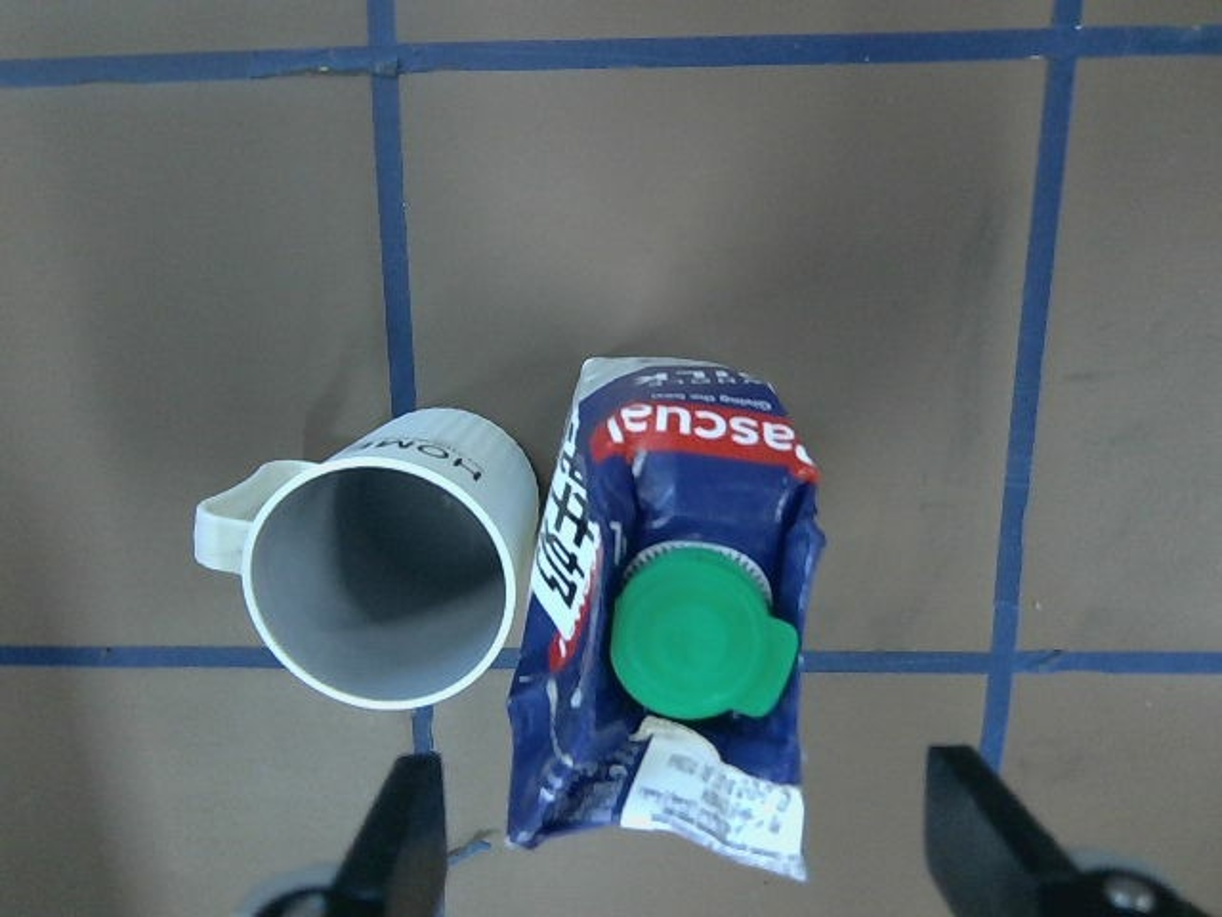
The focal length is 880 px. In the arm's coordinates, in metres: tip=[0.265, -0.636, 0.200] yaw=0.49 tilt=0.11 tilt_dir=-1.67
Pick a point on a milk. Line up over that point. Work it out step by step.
Milk: pixel (671, 631)
Spot straight below the gripper: (681, 758)
Error right in the picture ~ -0.002 m
Error up in the picture ~ 0.025 m
Picture right, in the arm's axes = (cos(yaw), sin(yaw)) = (cos(0.49), sin(0.49)) = (0.882, 0.471)
Picture up, in the arm's axes = (-sin(yaw), cos(yaw)) = (-0.471, 0.882)
Move = error right * picture right + error up * picture up = -0.002 * (0.882, 0.471) + 0.025 * (-0.471, 0.882) = (-0.014, 0.021) m
Target = tip + move = (0.265, -0.636) + (-0.014, 0.021) = (0.251, -0.615) m
Length of the move = sqrt((-0.014)**2 + 0.021**2) = 0.025 m
Lined up already (within 0.02 m)? 0.025 >= 0.02, so no
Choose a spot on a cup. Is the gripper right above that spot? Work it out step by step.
Cup: pixel (382, 583)
Spot straight below the gripper: (681, 758)
Error right in the picture ~ -0.115 m
Error up in the picture ~ -0.022 m (as if seen from straight overhead; perspective puts the point's pixel above the landing spot)
Picture right, in the arm's axes = (cos(yaw), sin(yaw)) = (cos(0.49), sin(0.49)) = (0.882, 0.471)
Picture up, in the arm's axes = (-sin(yaw), cos(yaw)) = (-0.471, 0.882)
Move = error right * picture right + error up * picture up = -0.115 * (0.882, 0.471) + (-0.022) * (-0.471, 0.882) = (-0.091, -0.074) m
Target = tip + move = (0.265, -0.636) + (-0.091, -0.074) = (0.174, -0.710) m
Length of the move = sqrt((-0.091)**2 + (-0.074)**2) = 0.117 m
Lined up (within 0.02 m)? 0.117 >= 0.02, so no
